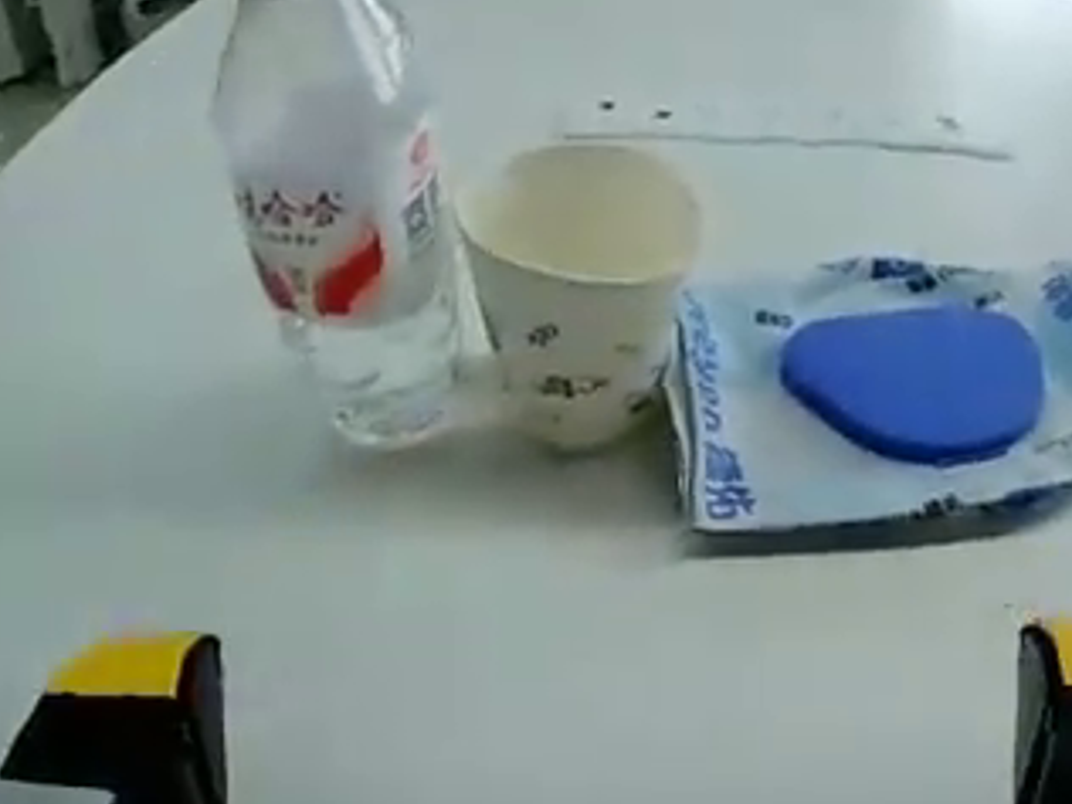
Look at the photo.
What width must the gripper clear to close on the paper cup in centimetres?
=> 5.8
From where this photo was taken, how far away is the plastic bottle in centimetres?
=> 15.2
How long is the paper cup in reality in centimetres?
=> 9.1
Checking: how far is the paper cup from my camera right now in centimetres?
=> 21.2
